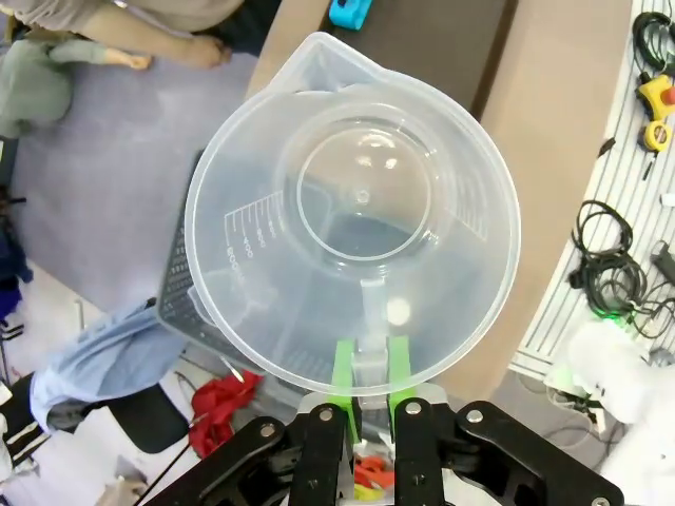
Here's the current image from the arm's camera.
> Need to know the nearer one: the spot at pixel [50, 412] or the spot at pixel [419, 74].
spot at pixel [419, 74]
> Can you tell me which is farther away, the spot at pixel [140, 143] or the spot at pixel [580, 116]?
spot at pixel [140, 143]
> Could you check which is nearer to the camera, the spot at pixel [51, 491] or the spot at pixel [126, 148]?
spot at pixel [126, 148]
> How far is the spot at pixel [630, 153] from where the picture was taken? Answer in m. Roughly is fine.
0.6
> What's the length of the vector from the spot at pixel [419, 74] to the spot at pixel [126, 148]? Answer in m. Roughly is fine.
1.7
